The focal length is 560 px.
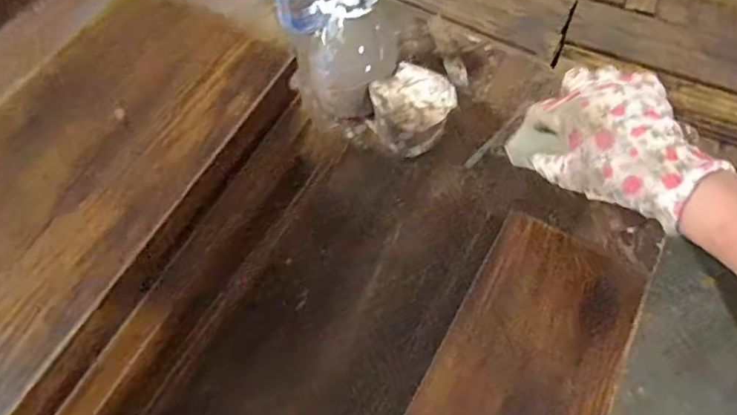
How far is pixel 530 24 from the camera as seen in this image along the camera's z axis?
1.383 metres

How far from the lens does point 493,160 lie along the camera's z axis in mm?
571

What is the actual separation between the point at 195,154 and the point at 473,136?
0.395 m

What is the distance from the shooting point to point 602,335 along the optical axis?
0.403 m

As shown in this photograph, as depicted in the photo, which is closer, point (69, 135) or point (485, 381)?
point (69, 135)

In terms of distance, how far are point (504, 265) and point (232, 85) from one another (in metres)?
0.247

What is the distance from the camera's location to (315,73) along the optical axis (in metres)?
0.580

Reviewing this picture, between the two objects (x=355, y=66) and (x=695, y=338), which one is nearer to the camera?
(x=355, y=66)

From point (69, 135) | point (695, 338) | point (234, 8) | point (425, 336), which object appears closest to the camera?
point (69, 135)

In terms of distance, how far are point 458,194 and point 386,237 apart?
0.086 meters

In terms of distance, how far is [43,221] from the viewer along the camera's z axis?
0.902 ft

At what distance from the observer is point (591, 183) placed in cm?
38.5

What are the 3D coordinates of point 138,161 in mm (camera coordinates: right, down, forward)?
(-118, -24, 293)

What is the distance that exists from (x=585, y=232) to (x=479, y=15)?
3.331ft

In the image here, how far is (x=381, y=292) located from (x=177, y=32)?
0.291 m

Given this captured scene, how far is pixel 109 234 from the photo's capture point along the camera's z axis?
275 mm

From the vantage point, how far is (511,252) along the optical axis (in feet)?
1.453

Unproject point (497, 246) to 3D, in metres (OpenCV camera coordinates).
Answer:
(0.104, 0.032, 0.444)

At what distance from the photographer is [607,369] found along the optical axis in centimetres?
39.1

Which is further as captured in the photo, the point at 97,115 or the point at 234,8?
the point at 234,8

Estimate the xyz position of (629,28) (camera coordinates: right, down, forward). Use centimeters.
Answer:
(64.2, -43.9, 135.5)

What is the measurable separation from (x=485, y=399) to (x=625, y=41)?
1220 mm

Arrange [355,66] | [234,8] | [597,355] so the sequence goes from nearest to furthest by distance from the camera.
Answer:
[597,355] < [355,66] < [234,8]
